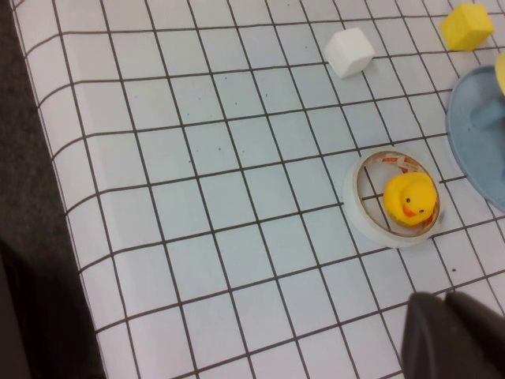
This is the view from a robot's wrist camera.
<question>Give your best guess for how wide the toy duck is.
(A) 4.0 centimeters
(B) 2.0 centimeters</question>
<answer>A</answer>
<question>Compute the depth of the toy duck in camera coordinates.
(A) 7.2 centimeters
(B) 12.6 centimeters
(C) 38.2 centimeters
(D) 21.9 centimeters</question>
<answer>C</answer>
